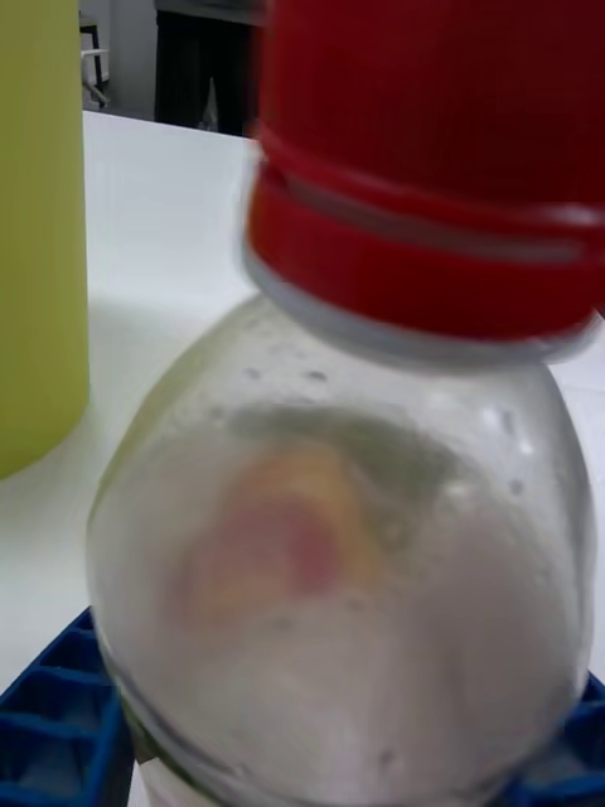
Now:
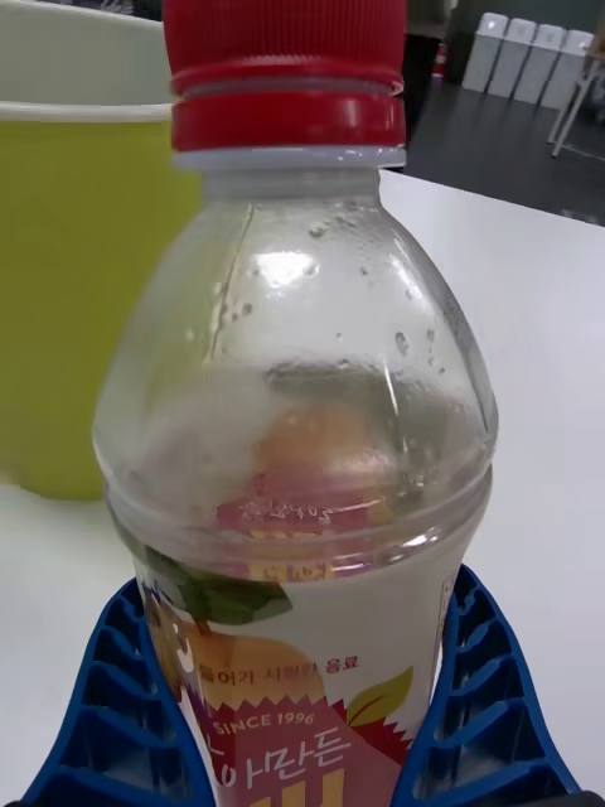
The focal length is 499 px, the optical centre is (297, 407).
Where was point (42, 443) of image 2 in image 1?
out of view
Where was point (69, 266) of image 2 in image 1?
out of view
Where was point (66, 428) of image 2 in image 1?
out of view
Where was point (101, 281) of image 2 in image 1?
out of view
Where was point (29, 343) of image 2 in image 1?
out of view
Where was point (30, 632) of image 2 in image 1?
out of view
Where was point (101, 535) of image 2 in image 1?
out of view
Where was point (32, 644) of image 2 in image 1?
out of view
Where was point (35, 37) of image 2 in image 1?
out of view
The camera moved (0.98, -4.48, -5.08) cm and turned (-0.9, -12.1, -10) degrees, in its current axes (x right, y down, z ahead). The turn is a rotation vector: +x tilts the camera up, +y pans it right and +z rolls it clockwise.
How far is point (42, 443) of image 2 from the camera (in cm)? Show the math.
Match in image 1: out of view, so can't triangulate
Depth ≈ 26.3 cm
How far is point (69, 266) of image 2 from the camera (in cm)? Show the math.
Match in image 1: out of view, so can't triangulate
Depth ≈ 19.0 cm
